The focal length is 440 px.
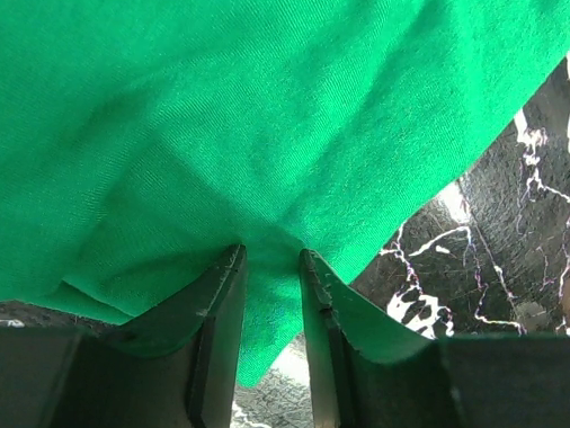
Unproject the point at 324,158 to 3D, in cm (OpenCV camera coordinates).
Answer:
(1.3, -1.8, 14.0)

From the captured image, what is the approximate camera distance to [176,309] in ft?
0.300

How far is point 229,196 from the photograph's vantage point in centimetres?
13.1

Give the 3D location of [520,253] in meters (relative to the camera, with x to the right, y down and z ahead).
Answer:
(0.135, 0.023, 0.253)

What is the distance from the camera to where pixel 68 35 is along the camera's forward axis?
9.4cm

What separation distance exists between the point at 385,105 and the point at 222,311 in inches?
3.29

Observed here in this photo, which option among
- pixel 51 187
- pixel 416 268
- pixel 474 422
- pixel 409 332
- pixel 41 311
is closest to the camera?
pixel 474 422

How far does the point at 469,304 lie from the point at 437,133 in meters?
0.141

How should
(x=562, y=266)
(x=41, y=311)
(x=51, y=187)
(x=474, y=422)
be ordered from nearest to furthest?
(x=474, y=422) → (x=51, y=187) → (x=41, y=311) → (x=562, y=266)

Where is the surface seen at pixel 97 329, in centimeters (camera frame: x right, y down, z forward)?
(-6.0, 3.7, 13.9)

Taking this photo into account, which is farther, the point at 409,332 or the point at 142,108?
the point at 142,108

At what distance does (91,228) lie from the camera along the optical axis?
0.383 ft

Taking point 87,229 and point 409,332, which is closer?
point 409,332

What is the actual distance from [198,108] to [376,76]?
56mm

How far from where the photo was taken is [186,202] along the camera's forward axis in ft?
0.411

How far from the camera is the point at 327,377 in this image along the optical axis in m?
0.083

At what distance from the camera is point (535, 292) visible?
0.929ft

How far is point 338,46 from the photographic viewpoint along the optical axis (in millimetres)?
122

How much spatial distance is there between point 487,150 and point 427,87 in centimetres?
8.0

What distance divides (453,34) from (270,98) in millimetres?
60

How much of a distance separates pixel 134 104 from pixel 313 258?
6.7 cm

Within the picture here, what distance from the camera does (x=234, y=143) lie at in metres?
0.124

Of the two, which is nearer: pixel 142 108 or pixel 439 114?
pixel 142 108
